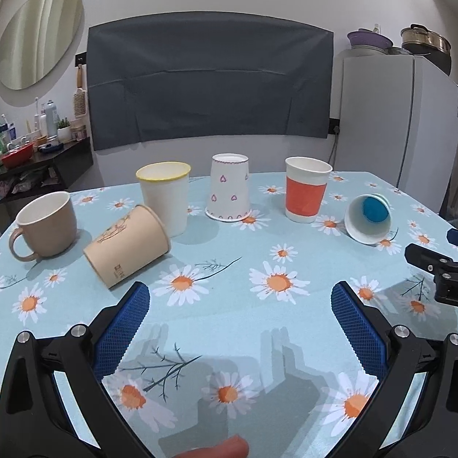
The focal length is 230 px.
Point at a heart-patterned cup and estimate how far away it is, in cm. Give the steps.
Location: (227, 187)
Edges: (210, 185), (248, 190)
Size in the image = √((248 − 210)² + (190 − 185)²) = 38 px
Real size ≈ 5.8 cm
Distance = focal length × real size / size in the image = 230 × 5.8 / 38 = 35.1 cm
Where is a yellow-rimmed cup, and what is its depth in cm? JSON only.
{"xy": [166, 198], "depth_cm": 27.0}
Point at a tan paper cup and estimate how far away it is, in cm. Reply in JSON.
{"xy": [128, 245], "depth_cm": 21.0}
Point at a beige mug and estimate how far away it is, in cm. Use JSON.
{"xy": [45, 227], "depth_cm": 21.3}
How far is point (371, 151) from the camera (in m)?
0.877
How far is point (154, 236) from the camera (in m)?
0.230
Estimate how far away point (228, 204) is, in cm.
33.5
